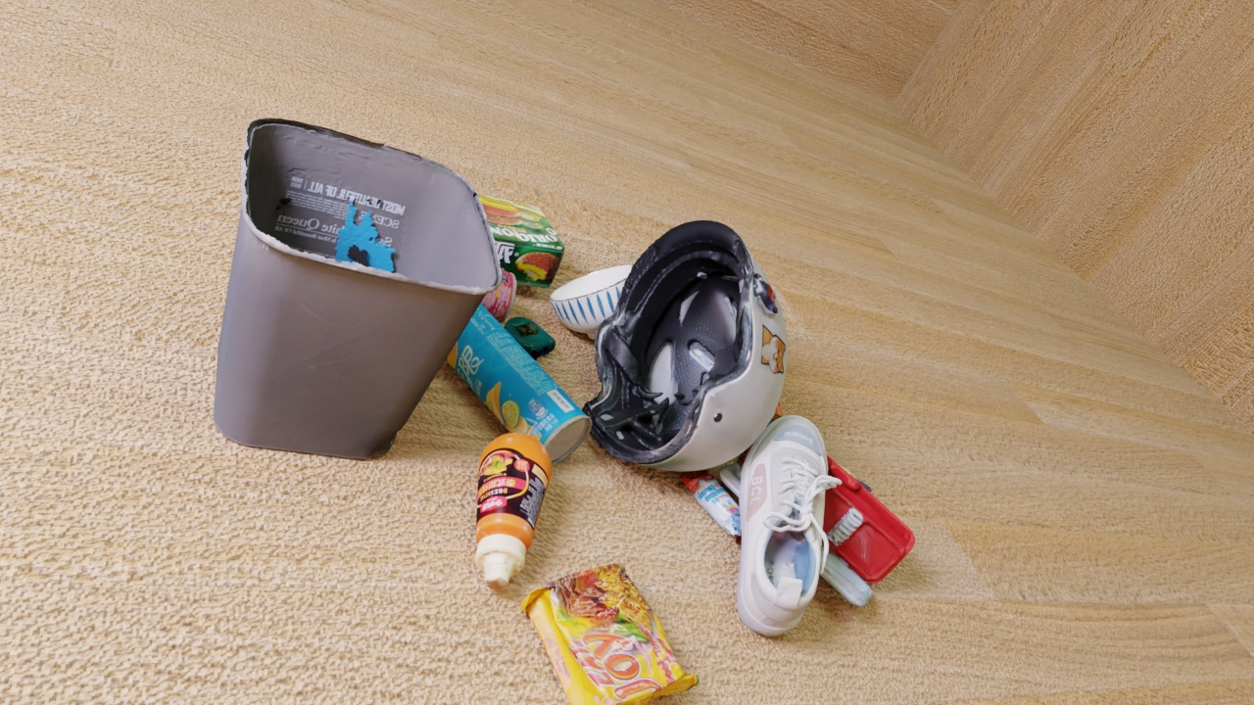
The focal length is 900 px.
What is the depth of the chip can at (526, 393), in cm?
91.5
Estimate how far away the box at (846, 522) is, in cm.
96.0
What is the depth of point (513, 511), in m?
0.745
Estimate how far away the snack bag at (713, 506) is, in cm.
95.2
